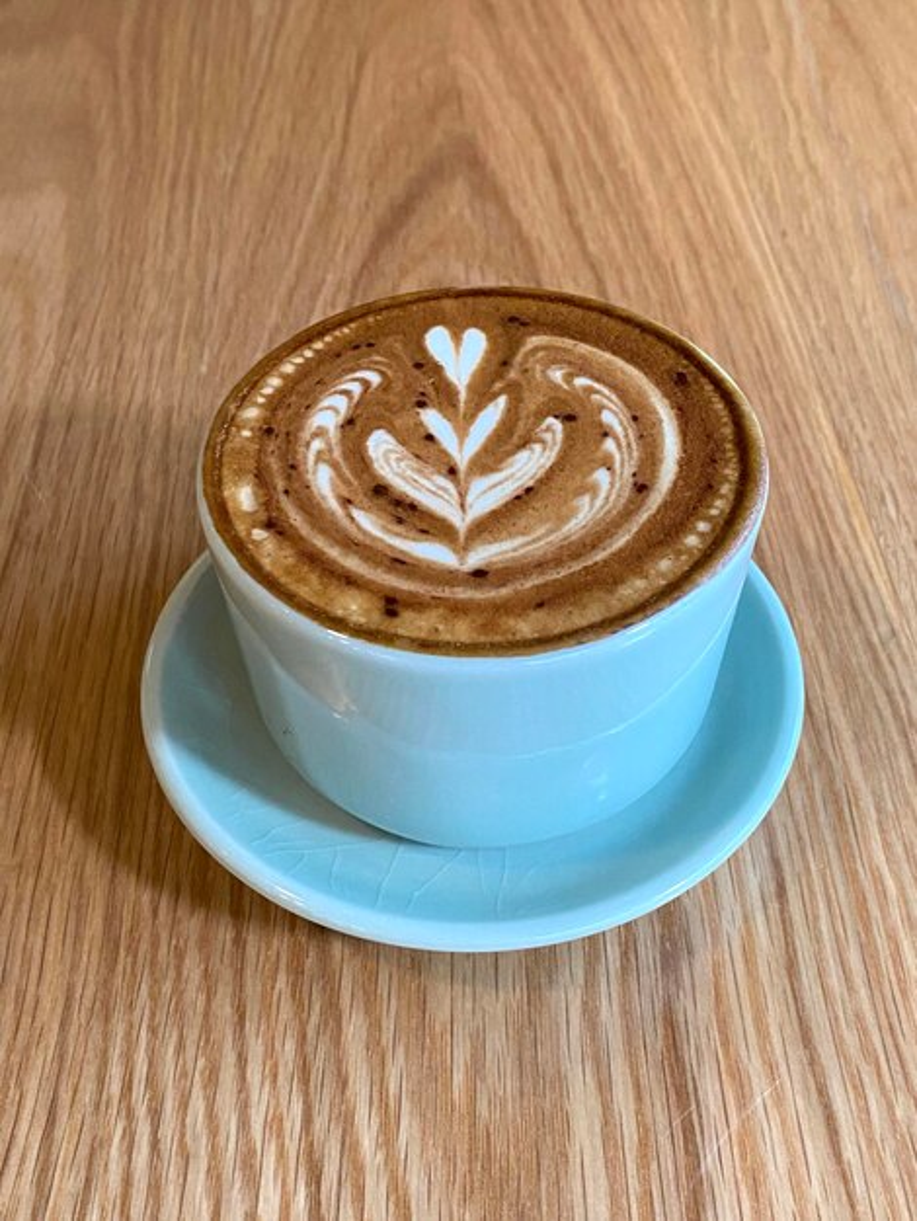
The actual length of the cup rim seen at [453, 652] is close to 10 cm.
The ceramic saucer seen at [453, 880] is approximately 11 cm in width.
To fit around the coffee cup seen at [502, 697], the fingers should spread 10 cm.
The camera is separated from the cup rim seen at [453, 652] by 32 cm.
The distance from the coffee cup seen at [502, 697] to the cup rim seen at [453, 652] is 1 cm.
